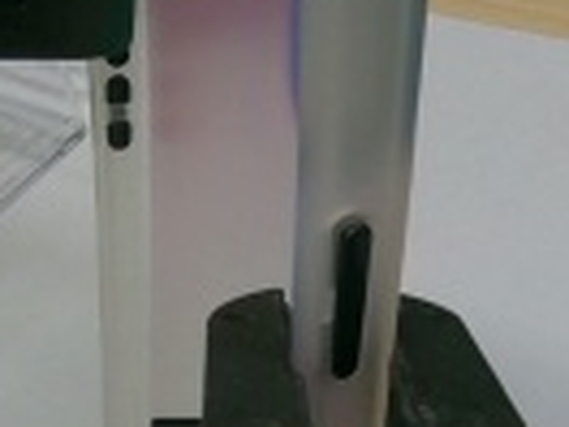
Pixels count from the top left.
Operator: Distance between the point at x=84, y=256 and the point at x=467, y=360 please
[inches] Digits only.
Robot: 9.1
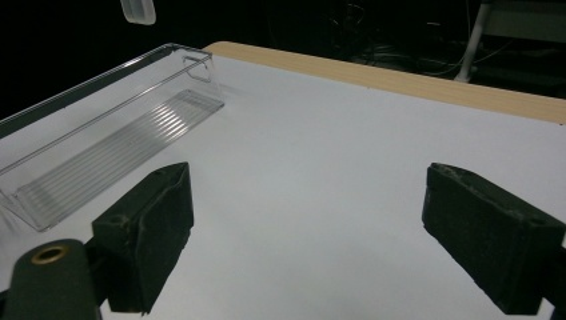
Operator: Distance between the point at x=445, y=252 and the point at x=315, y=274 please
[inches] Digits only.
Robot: 3.8
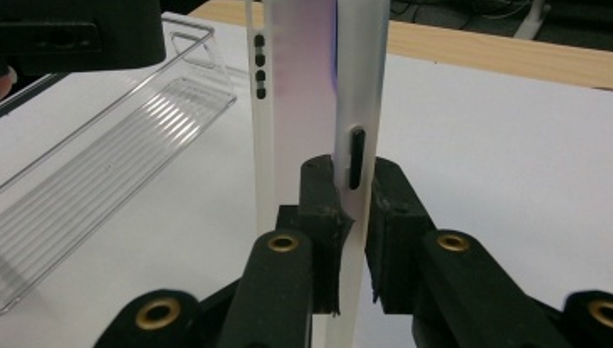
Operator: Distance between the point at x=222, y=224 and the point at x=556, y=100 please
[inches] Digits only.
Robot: 11.0
